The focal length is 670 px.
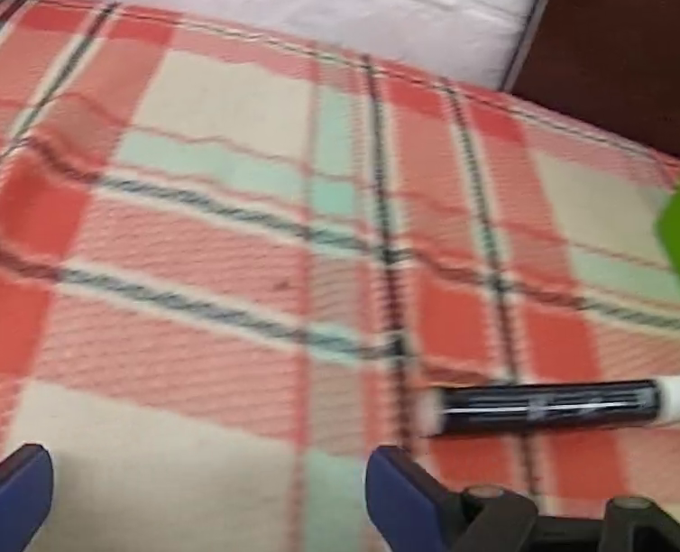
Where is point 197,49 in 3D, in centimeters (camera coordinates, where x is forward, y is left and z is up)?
(32.7, 7.0, 11.7)

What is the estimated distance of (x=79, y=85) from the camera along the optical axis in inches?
10.56

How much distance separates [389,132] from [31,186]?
0.173 meters

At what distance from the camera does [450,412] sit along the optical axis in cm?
19.3

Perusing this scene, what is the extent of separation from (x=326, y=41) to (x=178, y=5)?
0.307ft

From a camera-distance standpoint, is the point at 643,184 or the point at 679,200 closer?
the point at 679,200

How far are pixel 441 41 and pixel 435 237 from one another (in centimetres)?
19.5

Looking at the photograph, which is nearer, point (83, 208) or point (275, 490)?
point (275, 490)

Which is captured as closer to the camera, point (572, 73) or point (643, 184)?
point (643, 184)

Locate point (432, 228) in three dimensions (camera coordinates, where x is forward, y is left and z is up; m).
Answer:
(0.272, -0.038, 0.019)

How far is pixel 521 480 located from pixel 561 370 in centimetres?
5.4

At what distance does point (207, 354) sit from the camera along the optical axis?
194mm

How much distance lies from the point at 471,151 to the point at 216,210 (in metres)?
0.150

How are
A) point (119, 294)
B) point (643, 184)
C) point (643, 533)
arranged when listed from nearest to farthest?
point (643, 533)
point (119, 294)
point (643, 184)

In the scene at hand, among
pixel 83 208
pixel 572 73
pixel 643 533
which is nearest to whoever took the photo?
pixel 643 533

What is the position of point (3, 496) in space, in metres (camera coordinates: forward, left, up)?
(0.102, 0.058, -0.039)

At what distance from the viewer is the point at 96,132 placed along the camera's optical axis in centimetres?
25.0

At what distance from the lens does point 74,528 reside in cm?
14.4

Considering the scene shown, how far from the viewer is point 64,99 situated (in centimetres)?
24.7

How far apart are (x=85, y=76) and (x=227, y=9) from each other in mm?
141

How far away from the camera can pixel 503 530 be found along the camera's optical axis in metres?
0.091

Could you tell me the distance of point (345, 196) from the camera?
27.0 centimetres

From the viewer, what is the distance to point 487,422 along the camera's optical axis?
7.78 inches
